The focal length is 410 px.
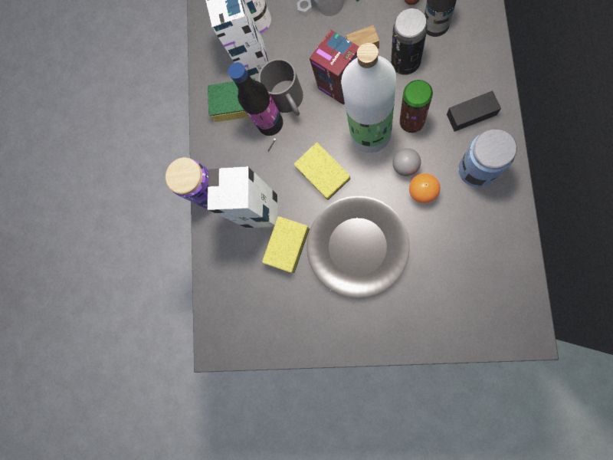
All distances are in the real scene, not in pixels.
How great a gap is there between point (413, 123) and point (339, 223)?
25.2 cm

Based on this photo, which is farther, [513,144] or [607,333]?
[607,333]

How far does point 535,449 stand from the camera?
1499 millimetres

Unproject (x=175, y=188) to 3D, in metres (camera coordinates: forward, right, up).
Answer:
(0.790, -0.252, 0.081)

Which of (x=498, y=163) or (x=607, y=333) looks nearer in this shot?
(x=498, y=163)

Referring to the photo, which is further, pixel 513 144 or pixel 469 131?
pixel 469 131

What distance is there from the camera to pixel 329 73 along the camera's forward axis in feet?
2.64

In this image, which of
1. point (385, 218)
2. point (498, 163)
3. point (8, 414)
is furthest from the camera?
point (8, 414)

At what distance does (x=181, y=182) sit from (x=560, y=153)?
87.6 centimetres

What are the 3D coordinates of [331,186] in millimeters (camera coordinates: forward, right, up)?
(863, 52, 91)

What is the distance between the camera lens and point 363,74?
615 mm

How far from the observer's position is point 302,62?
3.091 feet

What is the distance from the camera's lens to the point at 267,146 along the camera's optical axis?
0.93m

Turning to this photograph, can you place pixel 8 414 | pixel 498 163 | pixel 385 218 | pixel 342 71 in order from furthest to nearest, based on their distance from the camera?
pixel 8 414 → pixel 385 218 → pixel 342 71 → pixel 498 163

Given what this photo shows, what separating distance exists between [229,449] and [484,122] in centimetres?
155.9

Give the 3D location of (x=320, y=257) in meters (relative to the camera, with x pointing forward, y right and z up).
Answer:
(0.860, 0.030, -0.057)

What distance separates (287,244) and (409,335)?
1.001 ft

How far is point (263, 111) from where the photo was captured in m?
0.81

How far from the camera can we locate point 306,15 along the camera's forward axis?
95.4 centimetres

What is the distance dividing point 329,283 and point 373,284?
0.297ft

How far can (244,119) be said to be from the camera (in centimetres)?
94.6

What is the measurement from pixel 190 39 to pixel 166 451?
5.260 feet

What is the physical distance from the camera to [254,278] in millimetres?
888
